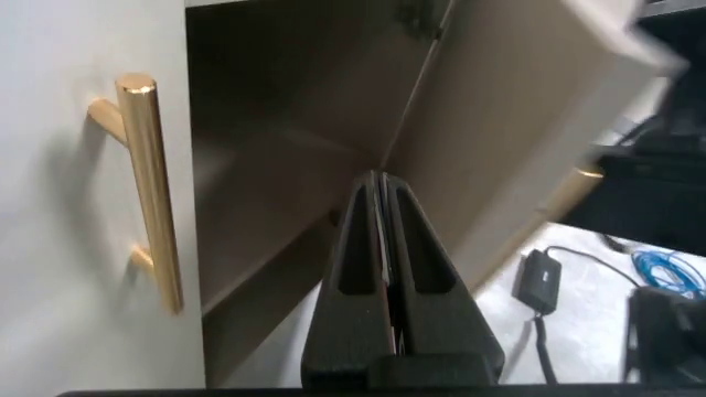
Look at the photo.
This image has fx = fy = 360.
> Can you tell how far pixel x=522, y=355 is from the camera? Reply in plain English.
Seen from the camera, pixel x=522, y=355 lies at a depth of 0.838 metres.
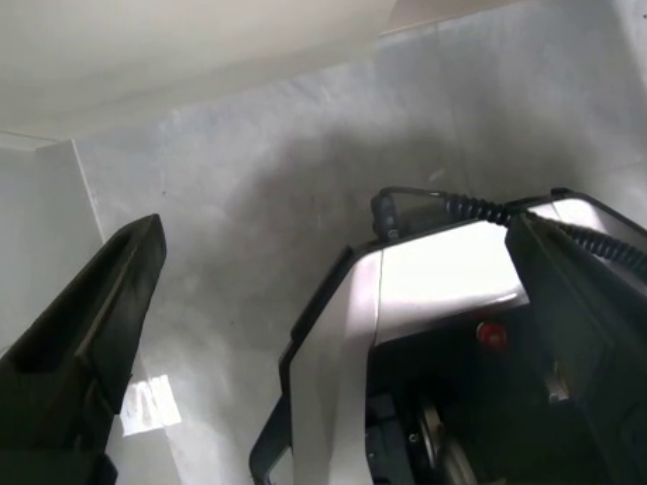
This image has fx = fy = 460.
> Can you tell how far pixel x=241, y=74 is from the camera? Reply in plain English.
Seen from the camera, pixel x=241, y=74 lies at a depth of 0.456 metres.
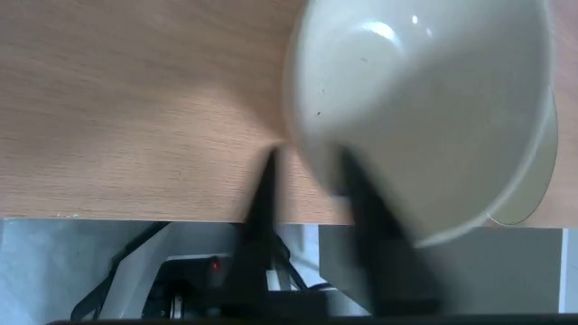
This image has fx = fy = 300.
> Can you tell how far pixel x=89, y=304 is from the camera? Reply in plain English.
Seen from the camera, pixel x=89, y=304 lies at a depth of 0.695 metres.
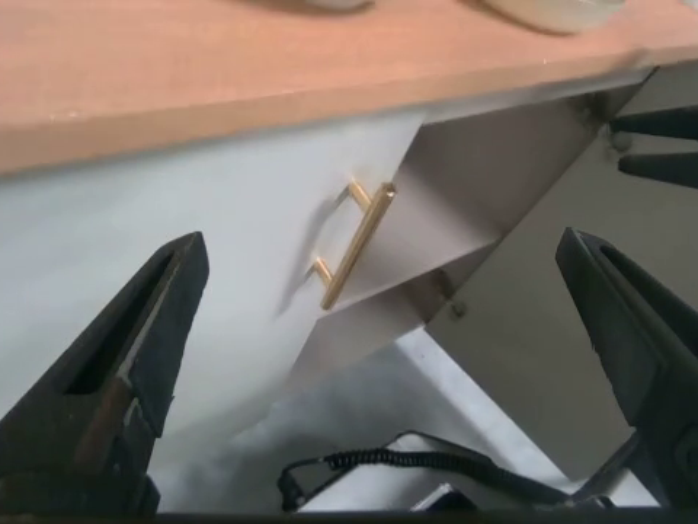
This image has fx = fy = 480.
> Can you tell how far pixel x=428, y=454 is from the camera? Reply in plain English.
Seen from the camera, pixel x=428, y=454 lies at a depth of 0.662 metres.
